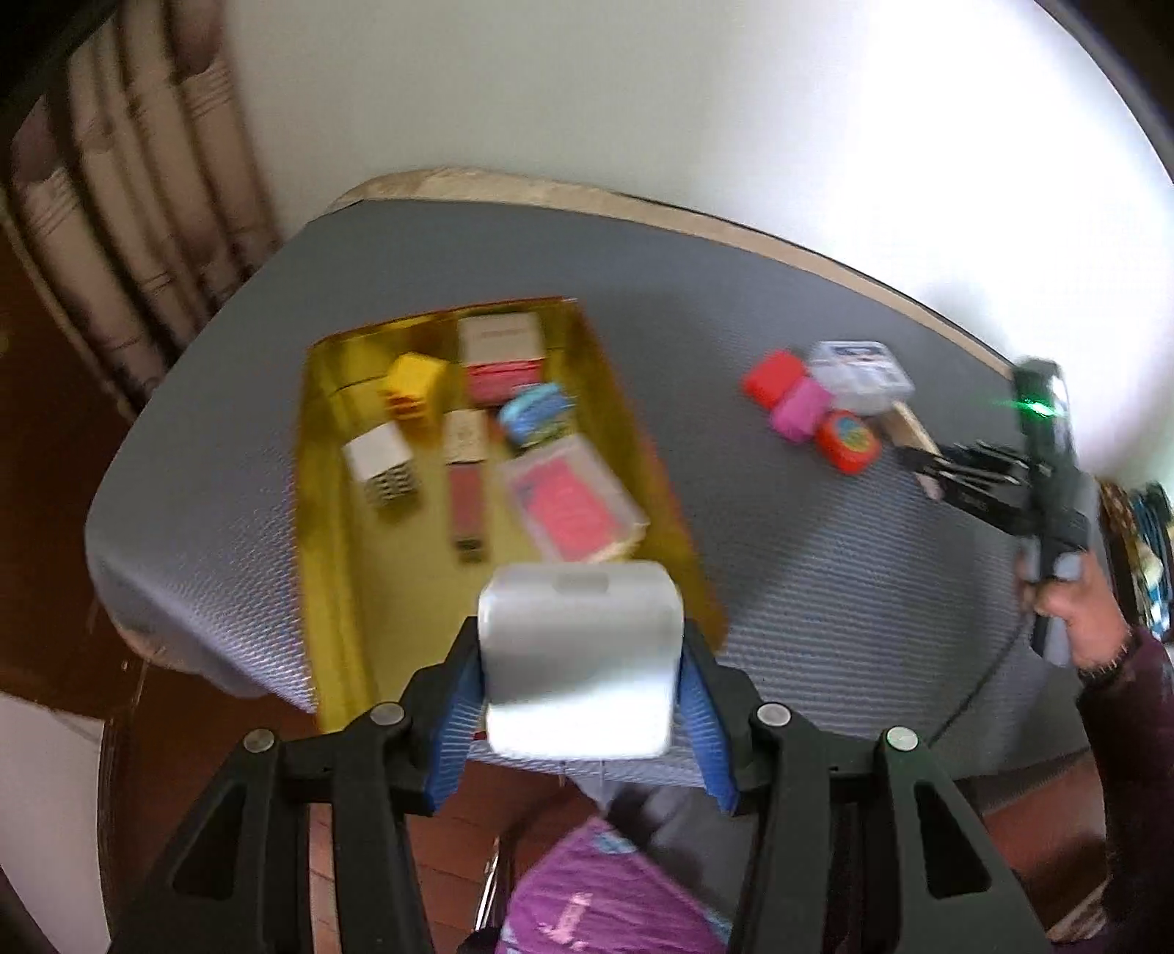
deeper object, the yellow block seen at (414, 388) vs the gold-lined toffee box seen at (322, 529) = yellow block
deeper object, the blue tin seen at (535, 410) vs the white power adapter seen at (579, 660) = blue tin
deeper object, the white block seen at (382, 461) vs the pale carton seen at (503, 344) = pale carton
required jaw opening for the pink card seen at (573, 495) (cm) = 3.4
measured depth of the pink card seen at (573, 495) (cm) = 24.0
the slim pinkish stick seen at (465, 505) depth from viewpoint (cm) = 22.9
